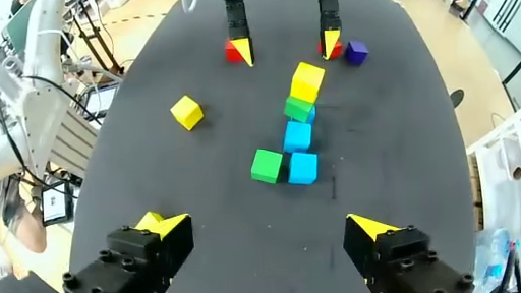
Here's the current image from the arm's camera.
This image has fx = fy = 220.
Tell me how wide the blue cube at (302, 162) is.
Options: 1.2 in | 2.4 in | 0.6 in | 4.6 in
1.2 in
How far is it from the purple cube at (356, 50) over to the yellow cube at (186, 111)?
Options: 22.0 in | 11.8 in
11.8 in
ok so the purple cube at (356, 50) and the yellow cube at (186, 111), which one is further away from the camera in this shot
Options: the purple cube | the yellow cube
the purple cube
